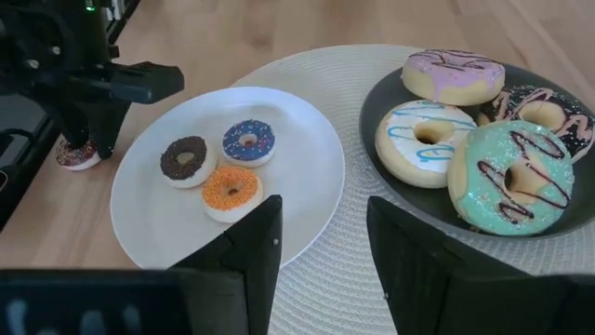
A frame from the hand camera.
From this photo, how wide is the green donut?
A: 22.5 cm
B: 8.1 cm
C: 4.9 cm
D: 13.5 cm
B
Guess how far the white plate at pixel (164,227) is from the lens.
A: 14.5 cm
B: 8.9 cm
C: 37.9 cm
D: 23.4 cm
D
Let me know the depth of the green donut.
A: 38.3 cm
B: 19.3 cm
B
